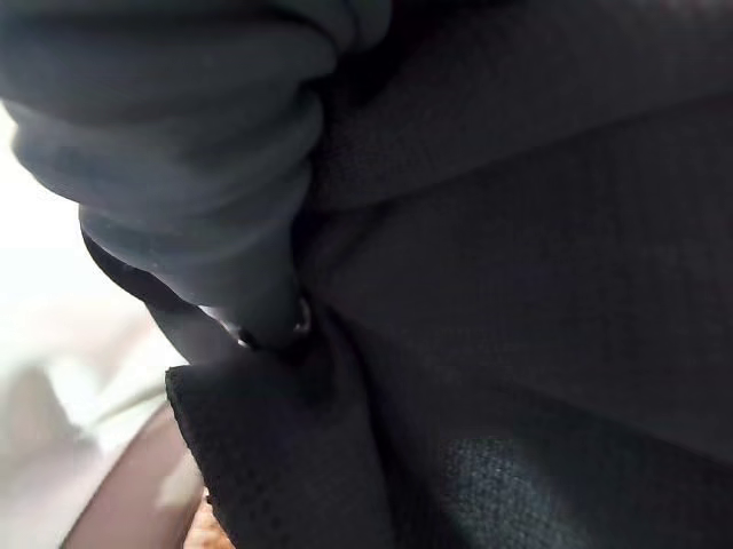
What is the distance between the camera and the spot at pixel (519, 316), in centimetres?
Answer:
6.6 centimetres
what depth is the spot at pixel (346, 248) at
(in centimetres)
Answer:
7.3 centimetres
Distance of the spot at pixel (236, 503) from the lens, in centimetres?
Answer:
7.1 centimetres
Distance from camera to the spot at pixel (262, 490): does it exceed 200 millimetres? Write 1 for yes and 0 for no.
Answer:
0
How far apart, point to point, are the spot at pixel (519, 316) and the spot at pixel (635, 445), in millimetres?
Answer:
29 millimetres
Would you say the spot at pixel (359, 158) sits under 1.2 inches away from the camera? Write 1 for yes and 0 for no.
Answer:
0
